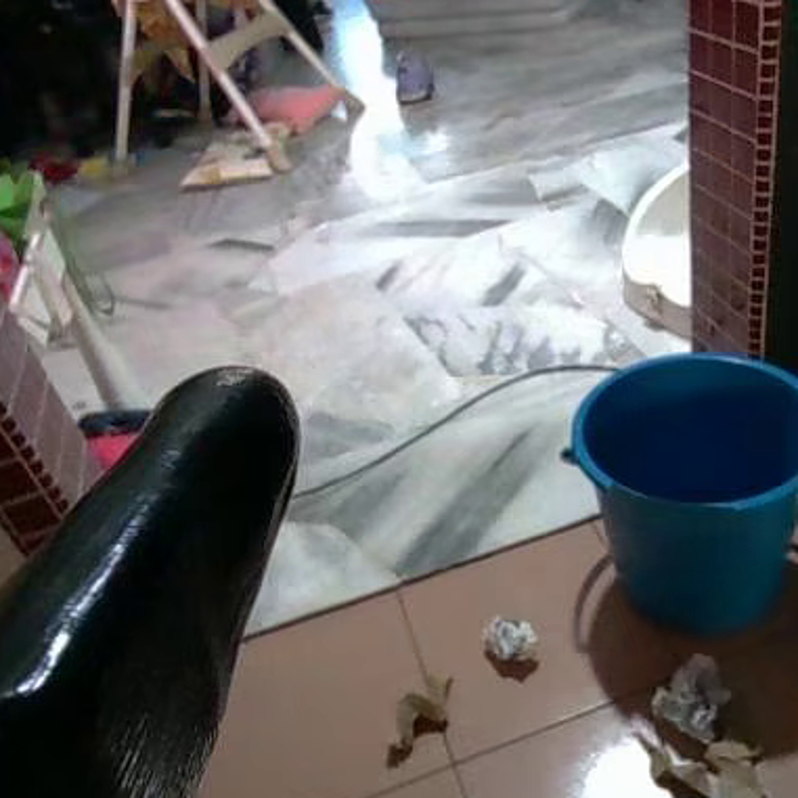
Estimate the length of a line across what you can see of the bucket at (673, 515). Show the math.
Real size ≈ 32.3 cm
Edge pixels: (641, 609), (728, 356)
Size in the image = √((728 − 641)² + (609 − 356)²) = 268 px
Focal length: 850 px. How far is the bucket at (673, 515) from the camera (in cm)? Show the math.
Depth = focal length × real size ÷ size in the image = 850 × 32.3 ÷ 268 = 102.4 cm
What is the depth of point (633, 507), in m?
0.907
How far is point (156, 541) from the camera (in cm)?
6.9
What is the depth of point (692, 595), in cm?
96.6
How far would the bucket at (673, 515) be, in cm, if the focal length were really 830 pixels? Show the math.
Depth = focal length × real size ÷ size in the image = 830 × 32.3 ÷ 268 = 100.0 cm
